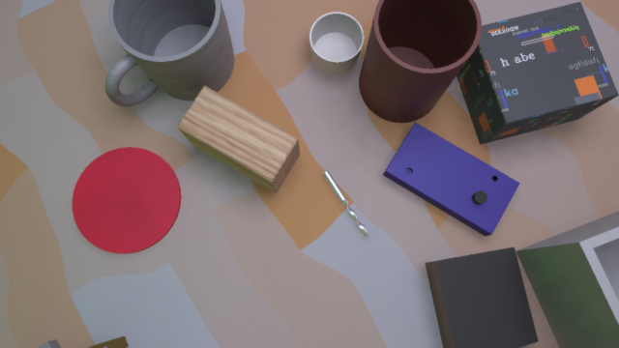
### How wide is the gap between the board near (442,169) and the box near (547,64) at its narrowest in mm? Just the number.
18

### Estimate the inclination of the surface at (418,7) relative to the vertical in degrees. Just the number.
0

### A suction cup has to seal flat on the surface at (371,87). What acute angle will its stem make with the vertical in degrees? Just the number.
90

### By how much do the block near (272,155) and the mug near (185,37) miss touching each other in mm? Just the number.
10

